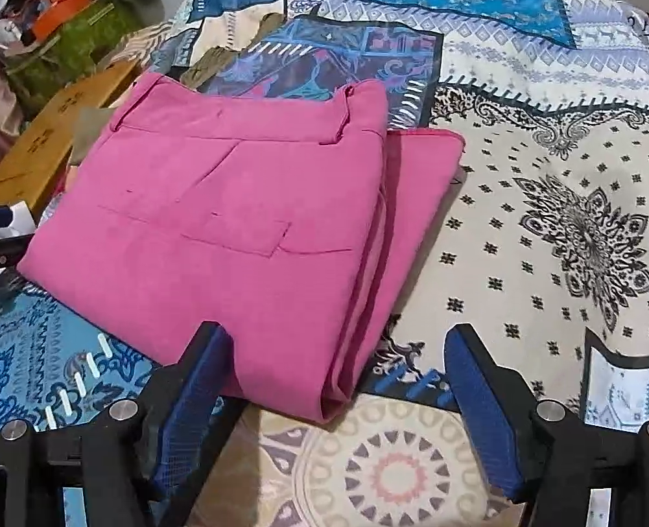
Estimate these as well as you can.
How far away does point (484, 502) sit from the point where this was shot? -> Roughly 98 mm
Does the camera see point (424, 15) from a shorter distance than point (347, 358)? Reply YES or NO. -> NO
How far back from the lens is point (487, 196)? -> Roughly 192 mm
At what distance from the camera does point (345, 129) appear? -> Roughly 177 mm
